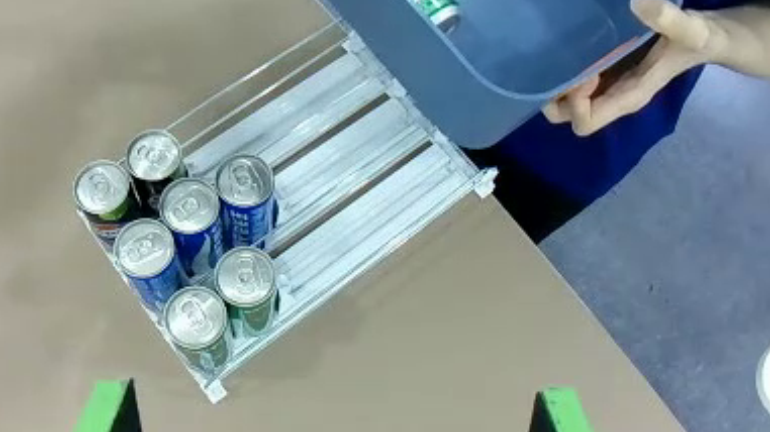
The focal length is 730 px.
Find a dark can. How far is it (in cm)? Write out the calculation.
Location: (190, 202)
Endpoints: (174, 235), (219, 216)
Size in pixels = √((219 − 174)² + (235 − 216)²) = 49 px
True size ≈ 4.1 cm
Distance from the camera = focal length × true size / size in pixels = 730 × 4.1 / 49 = 61.1 cm
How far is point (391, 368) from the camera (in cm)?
71.1
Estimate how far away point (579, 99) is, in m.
0.46
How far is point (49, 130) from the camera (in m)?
0.79
